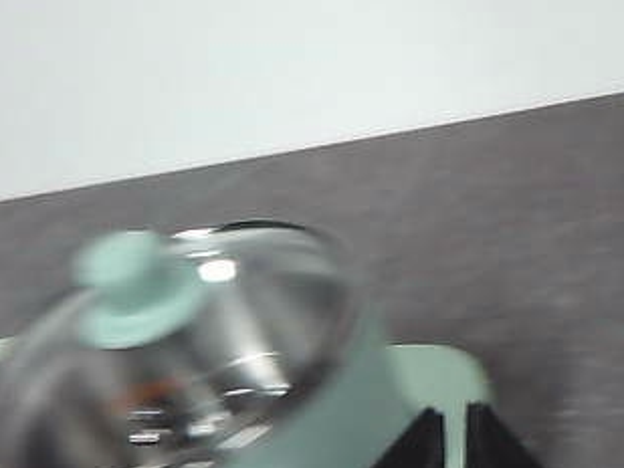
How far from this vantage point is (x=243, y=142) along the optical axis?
883 mm

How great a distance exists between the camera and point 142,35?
85.6 cm

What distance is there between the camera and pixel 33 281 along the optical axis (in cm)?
81.8

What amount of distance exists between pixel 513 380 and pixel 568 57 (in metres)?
0.34

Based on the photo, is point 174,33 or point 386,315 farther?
point 174,33

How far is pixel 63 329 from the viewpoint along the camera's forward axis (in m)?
0.40

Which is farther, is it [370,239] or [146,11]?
[146,11]

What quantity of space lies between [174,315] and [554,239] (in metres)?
0.31

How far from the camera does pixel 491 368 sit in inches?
19.64

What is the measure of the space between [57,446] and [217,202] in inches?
18.47

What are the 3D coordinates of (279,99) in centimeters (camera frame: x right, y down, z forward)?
(-2.9, -12.3, 84.4)

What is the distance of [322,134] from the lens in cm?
84.8

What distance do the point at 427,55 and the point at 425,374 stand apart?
16.04 inches

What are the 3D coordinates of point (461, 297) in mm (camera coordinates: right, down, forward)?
(93, 40, 565)

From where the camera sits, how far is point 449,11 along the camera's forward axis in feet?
2.43

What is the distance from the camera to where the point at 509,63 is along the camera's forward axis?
745 mm

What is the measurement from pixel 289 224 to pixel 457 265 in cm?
22.6

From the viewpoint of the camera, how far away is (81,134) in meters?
0.94

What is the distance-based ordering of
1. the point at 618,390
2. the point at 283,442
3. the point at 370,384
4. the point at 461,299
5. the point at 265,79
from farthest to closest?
1. the point at 265,79
2. the point at 461,299
3. the point at 618,390
4. the point at 370,384
5. the point at 283,442

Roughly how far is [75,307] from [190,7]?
475 mm

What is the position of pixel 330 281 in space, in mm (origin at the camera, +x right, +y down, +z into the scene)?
(7, 19, 374)

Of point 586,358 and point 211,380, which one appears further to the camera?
point 586,358

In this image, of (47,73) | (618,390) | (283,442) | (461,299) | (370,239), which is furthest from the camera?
(47,73)
